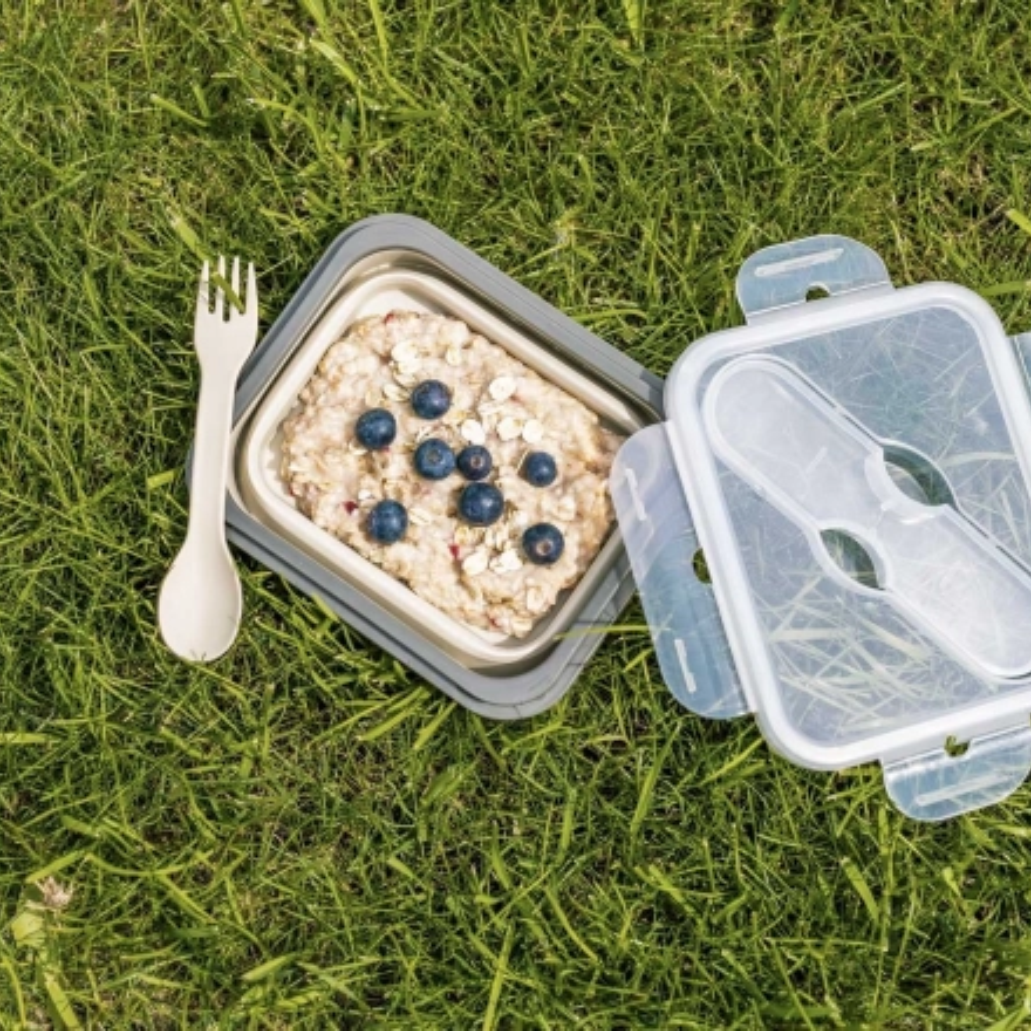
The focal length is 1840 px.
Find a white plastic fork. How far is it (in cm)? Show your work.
Pixel: (205, 544)
Edges: (195, 661), (233, 258)
Span in the image = √((233 − 195)² + (661 − 258)²) = 405 px
Physical span ≈ 15.3 cm
Distance = focal length × physical span ÷ span in the image = 1840 × 15.3 ÷ 405 = 69.5 cm
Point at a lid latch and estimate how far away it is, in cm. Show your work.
Pixel: (807, 275)
Edges: (736, 287), (882, 261)
Span in the image = √((882 − 736)² + (287 − 261)²) = 148 px
Physical span ≈ 5.6 cm
Distance = focal length × physical span ÷ span in the image = 1840 × 5.6 ÷ 148 = 69.6 cm
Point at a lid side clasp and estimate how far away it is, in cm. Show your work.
Pixel: (673, 577)
Edges: (631, 437), (713, 718)
Span in the image = √((713 − 631)² + (718 − 437)²) = 293 px
Physical span ≈ 10.7 cm
Distance = focal length × physical span ÷ span in the image = 1840 × 10.7 ÷ 293 = 67.2 cm
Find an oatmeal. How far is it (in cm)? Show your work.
Pixel: (434, 495)
Edges: (317, 366), (584, 568)
Span in the image = √((584 − 317)² + (568 − 366)²) = 335 px
Physical span ≈ 12.6 cm
Distance = focal length × physical span ÷ span in the image = 1840 × 12.6 ÷ 335 = 69.2 cm
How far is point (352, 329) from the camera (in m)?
0.711
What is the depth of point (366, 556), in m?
0.694
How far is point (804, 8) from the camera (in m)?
0.780
